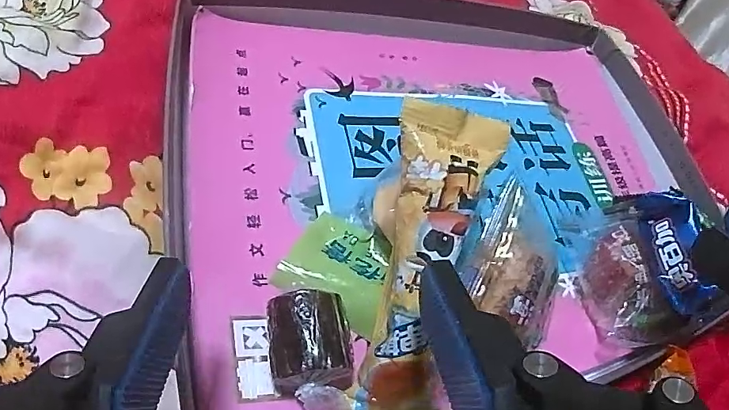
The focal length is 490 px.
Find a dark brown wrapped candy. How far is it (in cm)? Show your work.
Location: (308, 330)
Edges: (269, 345), (349, 337)
Apparent span = sqrt((349 - 269)**2 + (345 - 337)**2) = 80 px
True span ~ 2.5 cm
Distance = focal length * true span / apparent span = 490 * 2.5 / 80 = 15.3 cm
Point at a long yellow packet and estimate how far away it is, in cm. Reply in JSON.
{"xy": [419, 235], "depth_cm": 14.2}
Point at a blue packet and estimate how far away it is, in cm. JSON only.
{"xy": [672, 251], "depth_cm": 16.3}
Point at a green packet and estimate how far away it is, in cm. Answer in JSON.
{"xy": [332, 263], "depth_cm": 18.2}
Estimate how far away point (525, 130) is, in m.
0.263
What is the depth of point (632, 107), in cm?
29.1
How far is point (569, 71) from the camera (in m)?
0.306
